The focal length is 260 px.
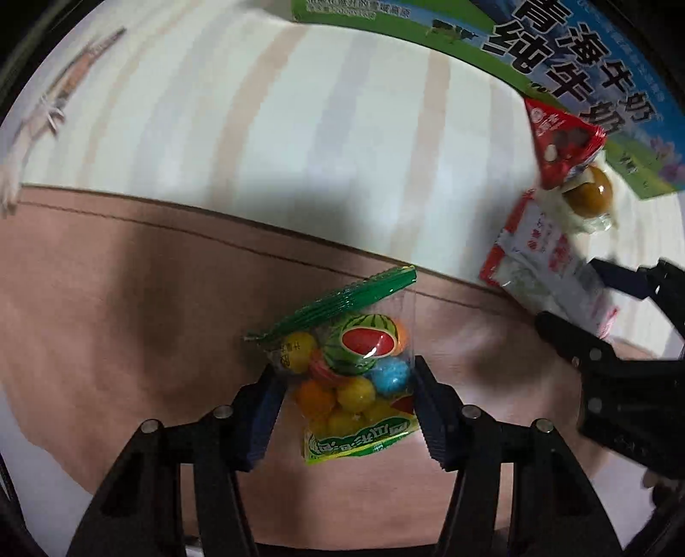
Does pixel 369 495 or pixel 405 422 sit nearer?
pixel 405 422

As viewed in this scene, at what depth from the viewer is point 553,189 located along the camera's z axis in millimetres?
105

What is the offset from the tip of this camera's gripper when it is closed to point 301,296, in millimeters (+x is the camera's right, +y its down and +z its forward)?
(-17, -33, -29)

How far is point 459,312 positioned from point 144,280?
14.0 centimetres

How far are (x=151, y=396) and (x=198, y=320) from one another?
0.06 metres

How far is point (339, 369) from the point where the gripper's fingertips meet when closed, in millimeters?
44

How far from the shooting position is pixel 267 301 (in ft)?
0.33

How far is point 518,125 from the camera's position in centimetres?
10.2

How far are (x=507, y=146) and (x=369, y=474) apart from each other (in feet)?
0.61

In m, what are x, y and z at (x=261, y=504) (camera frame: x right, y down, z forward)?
(-0.049, 0.124, 0.110)

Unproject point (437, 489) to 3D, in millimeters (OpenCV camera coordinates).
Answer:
(56, 120, 118)

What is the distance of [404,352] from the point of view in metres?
0.09

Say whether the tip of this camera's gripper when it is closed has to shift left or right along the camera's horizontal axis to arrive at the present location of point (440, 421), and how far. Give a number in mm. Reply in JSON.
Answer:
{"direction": "right", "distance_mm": 28}

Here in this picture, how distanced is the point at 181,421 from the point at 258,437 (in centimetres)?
7.0

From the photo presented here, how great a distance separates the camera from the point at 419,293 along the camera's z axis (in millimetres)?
104

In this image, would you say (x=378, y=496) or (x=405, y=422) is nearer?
(x=405, y=422)

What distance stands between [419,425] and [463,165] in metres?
0.11

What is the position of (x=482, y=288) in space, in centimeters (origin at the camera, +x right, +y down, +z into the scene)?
(6.1, -0.2, 10.6)

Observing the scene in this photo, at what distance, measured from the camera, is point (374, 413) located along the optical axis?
87 millimetres

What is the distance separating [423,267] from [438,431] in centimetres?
6.2

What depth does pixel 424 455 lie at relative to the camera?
0.12 meters

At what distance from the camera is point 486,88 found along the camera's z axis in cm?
9.9

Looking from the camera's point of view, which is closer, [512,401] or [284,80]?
[284,80]

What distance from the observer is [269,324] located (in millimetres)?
102

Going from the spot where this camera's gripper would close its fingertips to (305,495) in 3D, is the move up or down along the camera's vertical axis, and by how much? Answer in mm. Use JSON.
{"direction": "down", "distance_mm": 78}
